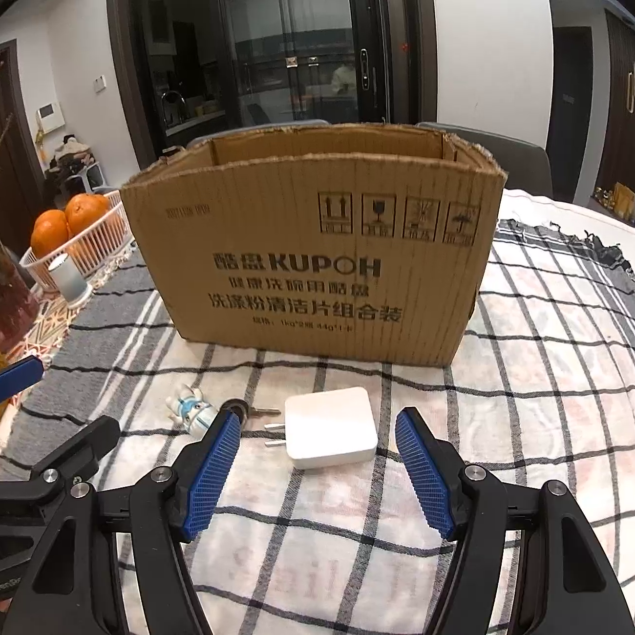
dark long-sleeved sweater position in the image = no dark long-sleeved sweater visible
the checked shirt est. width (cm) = no checked shirt in this image
the small blue-and-white figurine keychain range from camera (cm) = 18.7
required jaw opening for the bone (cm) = no bone visible
key pixel = (259, 413)
estimated width of the white plug charger (cm) = 5.5
open cardboard box position in the image = (312, 264)
